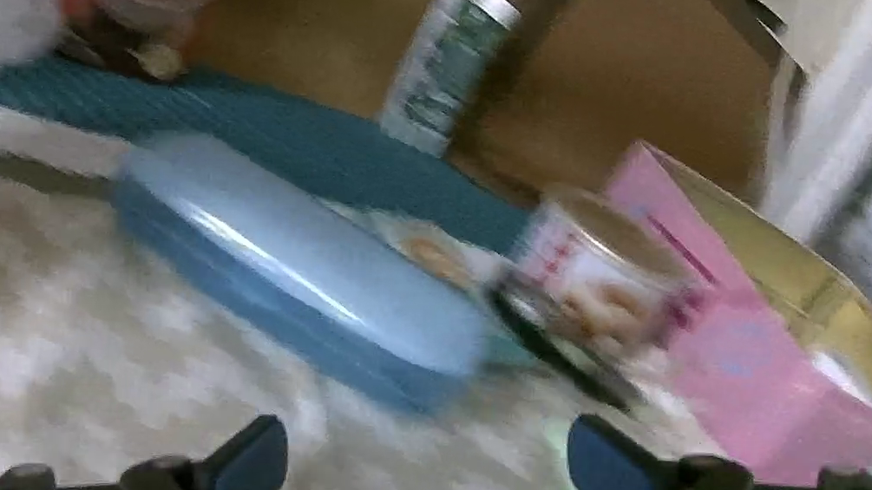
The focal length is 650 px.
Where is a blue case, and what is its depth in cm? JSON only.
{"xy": [250, 238], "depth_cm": 20.0}
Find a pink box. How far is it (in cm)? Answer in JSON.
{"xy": [747, 379], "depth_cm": 29.8}
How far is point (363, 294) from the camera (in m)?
0.201
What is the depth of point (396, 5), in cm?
47.9
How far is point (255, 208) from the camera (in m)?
0.209
